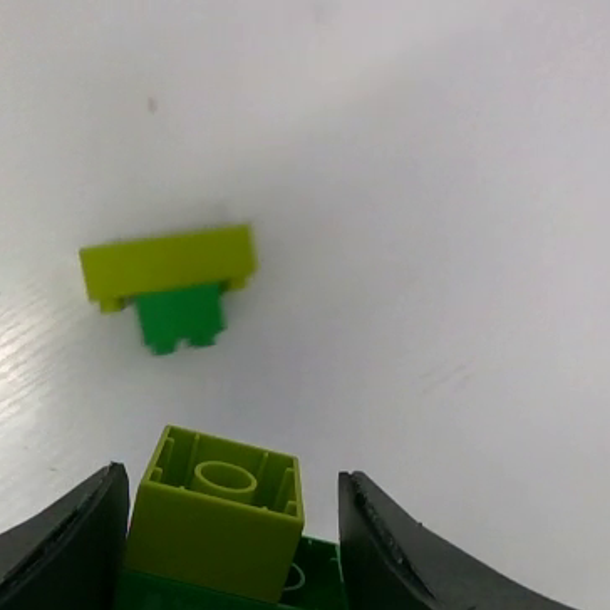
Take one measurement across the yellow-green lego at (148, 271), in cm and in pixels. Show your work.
Real size ≈ 6.2 cm
Endpoints: (85, 282), (254, 253)
Apparent size = √((254 - 85)² + (282 - 253)²) = 171 px
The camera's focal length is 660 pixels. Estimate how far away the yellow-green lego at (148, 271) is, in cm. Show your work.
Depth = focal length · real size / apparent size = 660 · 6.2 / 171 = 23.9 cm
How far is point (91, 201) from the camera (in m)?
0.26
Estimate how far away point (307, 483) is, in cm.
29.3
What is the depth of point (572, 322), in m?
0.32
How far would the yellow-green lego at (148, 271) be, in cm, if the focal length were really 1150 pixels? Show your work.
Depth = focal length · real size / apparent size = 1150 · 6.2 / 171 = 41.7 cm
